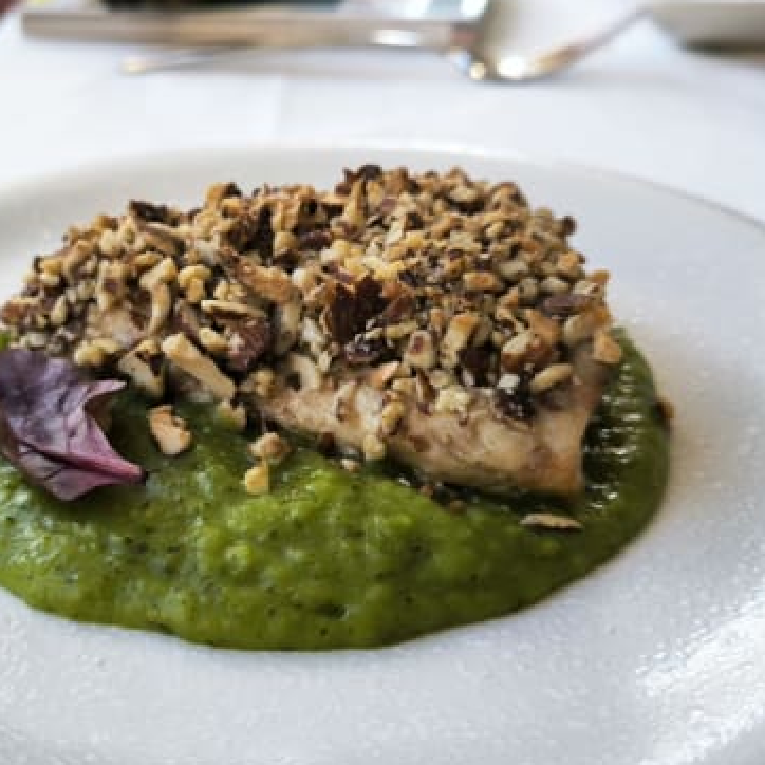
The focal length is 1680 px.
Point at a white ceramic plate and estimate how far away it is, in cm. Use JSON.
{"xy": [685, 5], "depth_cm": 62.1}
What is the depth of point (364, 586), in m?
0.376
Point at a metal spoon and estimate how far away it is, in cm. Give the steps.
Position in the image: (461, 56)
Opposite edges: (119, 64), (643, 17)
Span in pixels = sqrt((643 - 119)^2 + (64 - 17)^2) = 526 px
True span: about 20.1 cm
Distance = focal length * true span / span in pixels = 1680 * 20.1 / 526 = 64.2 cm
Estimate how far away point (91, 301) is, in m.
0.437
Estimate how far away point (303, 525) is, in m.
0.390
